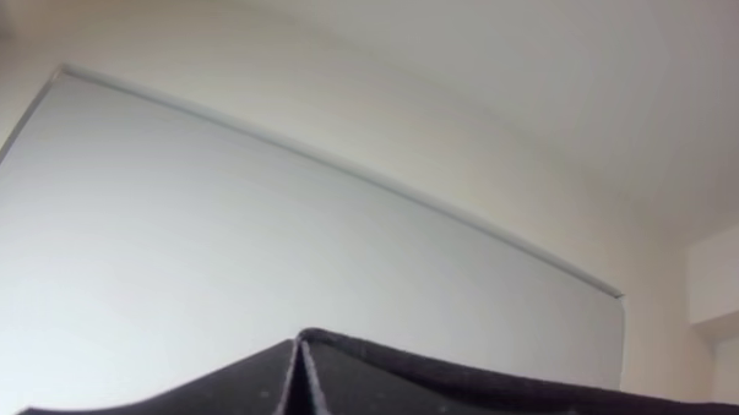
From the lens, the point at (92,16) is about eighty-nine centimetres away.
From the lens, the point at (70,92) is about eighty-three centimetres away.
From the lens, the point at (528,326) is about one hundred one centimetres away.
